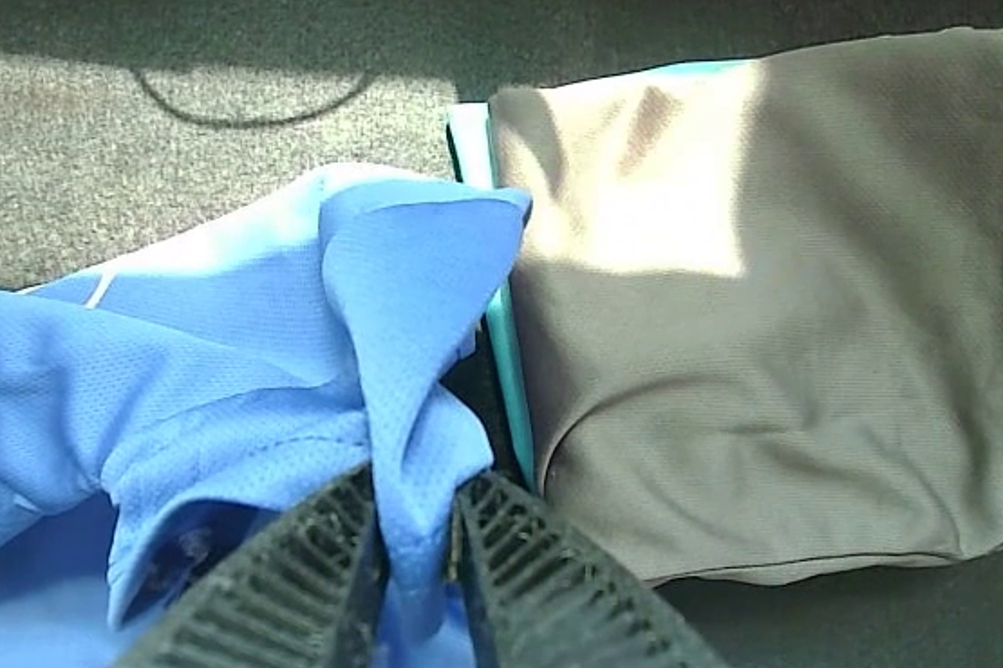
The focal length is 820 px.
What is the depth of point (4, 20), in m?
0.277
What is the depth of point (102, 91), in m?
0.277
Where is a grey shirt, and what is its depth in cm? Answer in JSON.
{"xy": [758, 311], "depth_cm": 23.7}
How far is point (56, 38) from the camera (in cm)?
27.8
